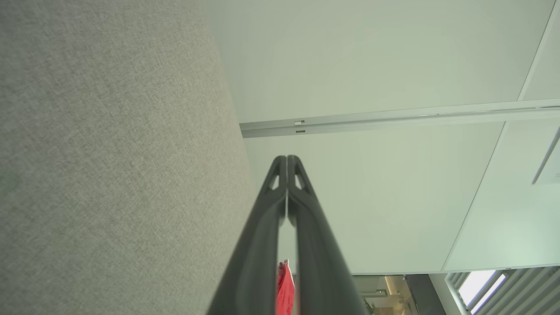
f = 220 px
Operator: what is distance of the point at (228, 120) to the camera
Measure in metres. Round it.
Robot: 0.37 m
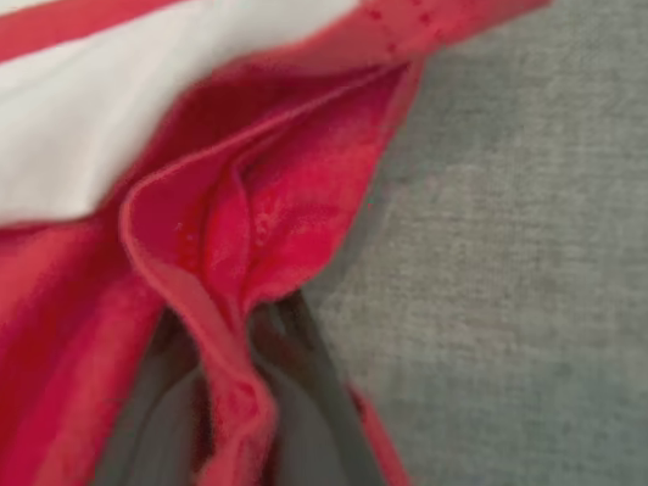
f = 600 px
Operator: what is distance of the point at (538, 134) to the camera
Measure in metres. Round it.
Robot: 0.09 m
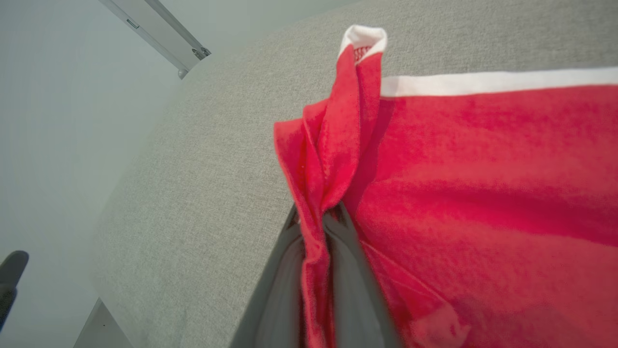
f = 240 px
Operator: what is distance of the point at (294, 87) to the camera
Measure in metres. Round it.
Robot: 0.26 m
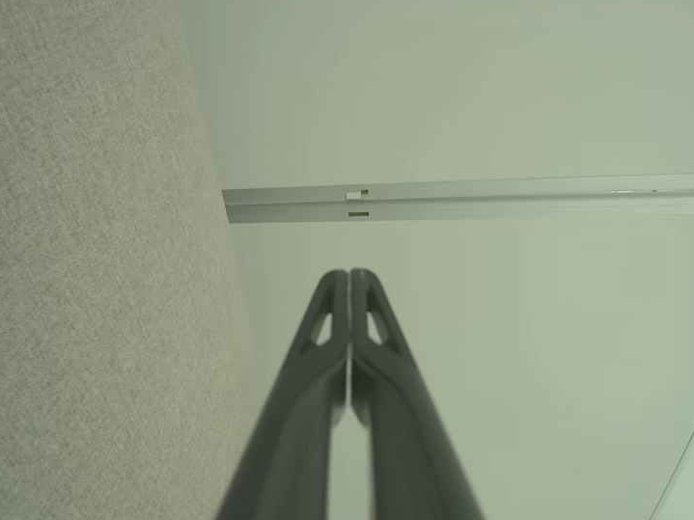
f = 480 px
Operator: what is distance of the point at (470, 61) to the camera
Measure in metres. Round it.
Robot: 0.60 m
